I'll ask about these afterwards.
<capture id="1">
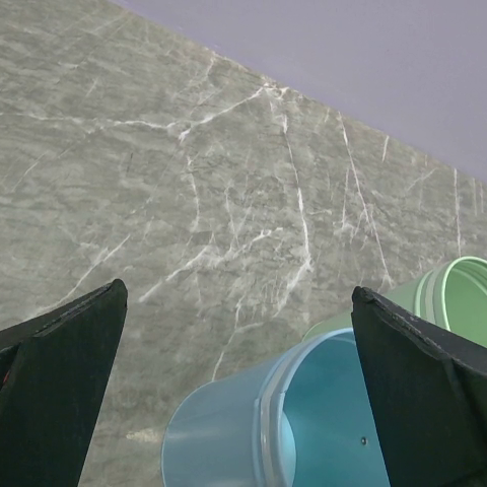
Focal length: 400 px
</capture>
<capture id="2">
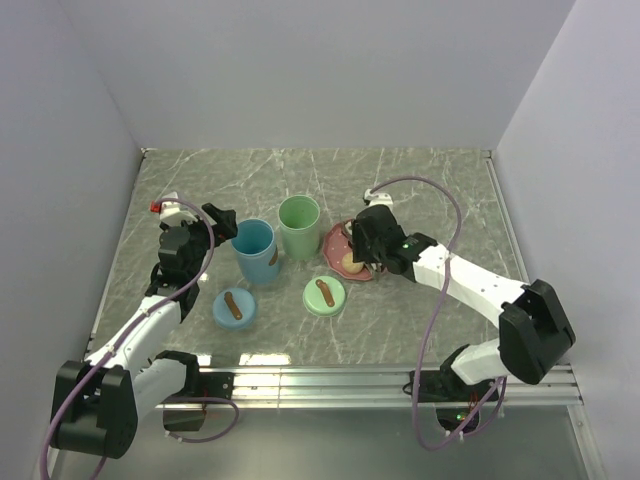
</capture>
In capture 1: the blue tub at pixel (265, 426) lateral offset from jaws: 0.4in right.
